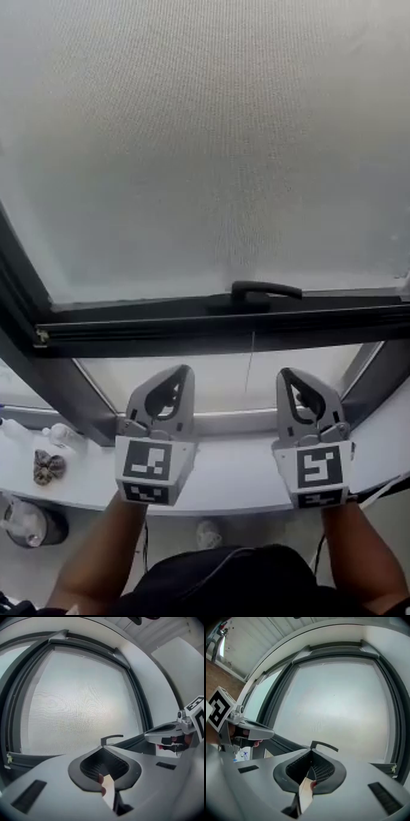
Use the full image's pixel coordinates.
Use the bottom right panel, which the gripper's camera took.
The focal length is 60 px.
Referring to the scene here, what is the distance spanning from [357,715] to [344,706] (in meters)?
0.081

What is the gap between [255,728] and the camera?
115 mm

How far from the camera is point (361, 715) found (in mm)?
231

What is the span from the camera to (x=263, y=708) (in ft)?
1.355

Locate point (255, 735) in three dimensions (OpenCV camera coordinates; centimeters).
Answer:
(-12.6, 4.0, 11.8)

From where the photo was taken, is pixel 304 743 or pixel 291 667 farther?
pixel 291 667

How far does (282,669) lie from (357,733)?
83.4cm

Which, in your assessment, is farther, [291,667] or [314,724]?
[291,667]

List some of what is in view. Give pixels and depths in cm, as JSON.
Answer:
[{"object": "handle", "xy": [325, 744], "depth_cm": 26.4}]

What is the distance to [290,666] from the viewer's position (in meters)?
0.518

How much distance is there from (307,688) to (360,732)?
0.432 metres

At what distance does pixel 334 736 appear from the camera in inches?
10.36

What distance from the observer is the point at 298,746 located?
0.271 meters

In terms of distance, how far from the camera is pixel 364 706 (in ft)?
0.760

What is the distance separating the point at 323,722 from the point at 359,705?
21.3 centimetres

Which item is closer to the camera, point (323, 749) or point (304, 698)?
point (323, 749)

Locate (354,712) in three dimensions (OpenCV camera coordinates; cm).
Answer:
(22.8, -3.3, 25.0)

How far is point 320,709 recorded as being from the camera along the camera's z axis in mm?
329
